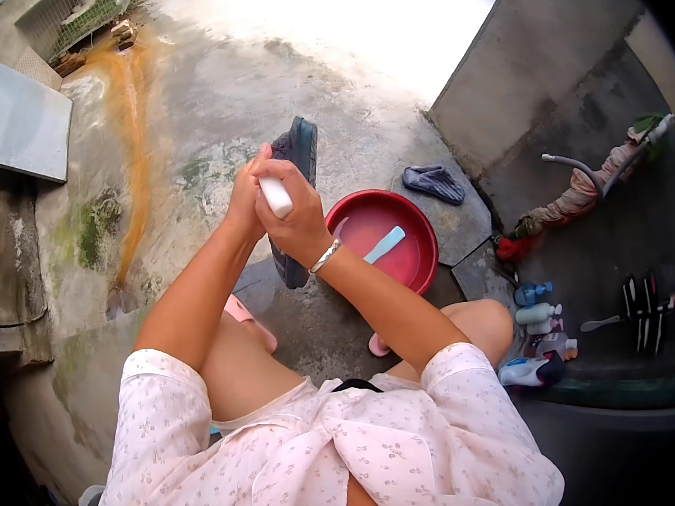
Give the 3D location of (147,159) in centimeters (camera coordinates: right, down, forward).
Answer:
(-81.3, -40.8, 89.1)

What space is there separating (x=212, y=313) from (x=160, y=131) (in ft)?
3.560

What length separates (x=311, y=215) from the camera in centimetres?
28.3

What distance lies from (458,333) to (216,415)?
38.0cm

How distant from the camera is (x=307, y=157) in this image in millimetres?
364

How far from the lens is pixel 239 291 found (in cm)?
80.1

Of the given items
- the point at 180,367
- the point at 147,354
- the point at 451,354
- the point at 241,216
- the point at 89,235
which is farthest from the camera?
the point at 89,235

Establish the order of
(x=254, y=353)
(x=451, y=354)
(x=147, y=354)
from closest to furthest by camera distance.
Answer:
1. (x=147, y=354)
2. (x=451, y=354)
3. (x=254, y=353)

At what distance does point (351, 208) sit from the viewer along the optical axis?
0.821 m

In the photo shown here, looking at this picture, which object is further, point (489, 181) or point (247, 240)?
point (489, 181)

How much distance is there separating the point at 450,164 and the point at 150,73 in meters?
1.607

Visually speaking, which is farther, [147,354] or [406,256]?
[406,256]

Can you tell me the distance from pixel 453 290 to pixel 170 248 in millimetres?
1054

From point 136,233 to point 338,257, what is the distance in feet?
3.182

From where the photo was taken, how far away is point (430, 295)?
34.49 inches

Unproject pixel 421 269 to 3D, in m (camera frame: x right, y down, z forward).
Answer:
(0.276, 0.056, 0.849)

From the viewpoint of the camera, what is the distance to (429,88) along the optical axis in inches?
45.76

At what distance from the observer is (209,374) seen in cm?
33.0

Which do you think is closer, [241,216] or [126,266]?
[241,216]

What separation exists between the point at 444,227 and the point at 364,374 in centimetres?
60.2

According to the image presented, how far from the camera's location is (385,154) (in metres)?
1.073

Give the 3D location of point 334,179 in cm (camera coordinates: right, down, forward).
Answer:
(-1.1, -28.3, 101.2)

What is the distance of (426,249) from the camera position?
33.13 inches
